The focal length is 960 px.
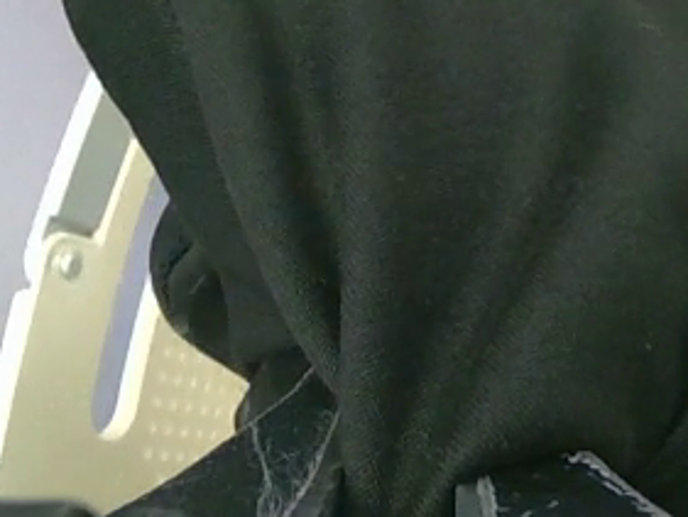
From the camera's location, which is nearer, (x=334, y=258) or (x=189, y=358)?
(x=334, y=258)

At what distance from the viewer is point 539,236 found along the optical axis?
0.106 metres

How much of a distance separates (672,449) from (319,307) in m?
0.045

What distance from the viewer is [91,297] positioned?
37.8 centimetres

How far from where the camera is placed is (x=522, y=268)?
0.340 ft

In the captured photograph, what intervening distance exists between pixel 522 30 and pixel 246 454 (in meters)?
0.061

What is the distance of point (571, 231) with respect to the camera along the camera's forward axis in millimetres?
107

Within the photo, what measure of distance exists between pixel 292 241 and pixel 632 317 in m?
0.039

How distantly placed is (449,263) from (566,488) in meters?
0.030

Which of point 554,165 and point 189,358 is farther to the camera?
point 189,358

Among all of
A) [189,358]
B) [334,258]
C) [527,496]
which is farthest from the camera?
[189,358]

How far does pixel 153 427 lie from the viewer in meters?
0.408

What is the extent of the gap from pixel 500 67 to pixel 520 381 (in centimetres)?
4.0

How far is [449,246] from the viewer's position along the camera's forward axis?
0.339ft

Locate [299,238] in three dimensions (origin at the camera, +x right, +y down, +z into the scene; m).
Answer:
(-0.005, -0.002, 0.108)

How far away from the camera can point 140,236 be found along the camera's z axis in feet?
1.334

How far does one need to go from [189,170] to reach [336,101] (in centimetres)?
3.2

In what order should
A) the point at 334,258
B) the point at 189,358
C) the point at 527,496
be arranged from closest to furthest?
the point at 527,496, the point at 334,258, the point at 189,358

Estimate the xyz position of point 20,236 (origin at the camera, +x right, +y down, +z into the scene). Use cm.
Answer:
(-16.8, -1.3, 52.7)

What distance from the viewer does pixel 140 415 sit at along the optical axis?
0.403 metres

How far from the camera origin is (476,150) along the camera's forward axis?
0.109 meters

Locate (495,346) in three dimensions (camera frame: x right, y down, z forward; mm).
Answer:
(16, 9, 99)
